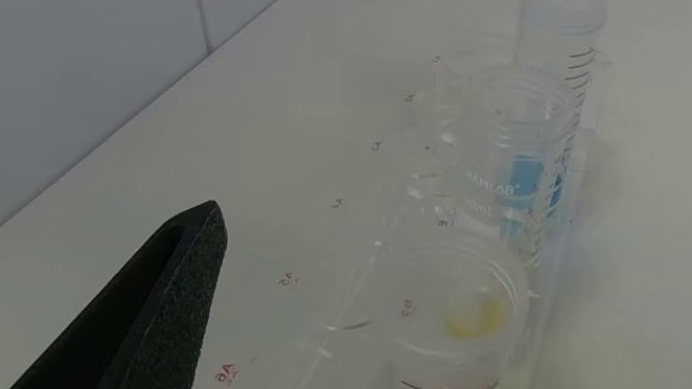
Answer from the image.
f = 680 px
Query: Is the spot at [179, 167] farther from the camera than the spot at [625, 337]?
A) Yes
B) No
Result: A
Query: Is the spot at [130, 176] farther from the camera than the spot at [207, 244]?
A) No
B) Yes
Result: B
Query: Is the spot at [109, 126] farther from the camera than the spot at [400, 227]?
A) Yes
B) No
Result: A
Query: Guess how far the spot at [615, 374] is from the lens.
A) 26cm
B) 14cm
C) 48cm
Result: A
Query: Find the distance between the spot at [625, 337] and the spot at [207, 244].
A) 10cm
B) 21cm
C) 45cm
Result: B
Query: Kindly provide the distance between the spot at [179, 167] and the spot at [615, 374].
A) 25cm
B) 36cm
C) 51cm
D) 72cm
Result: A
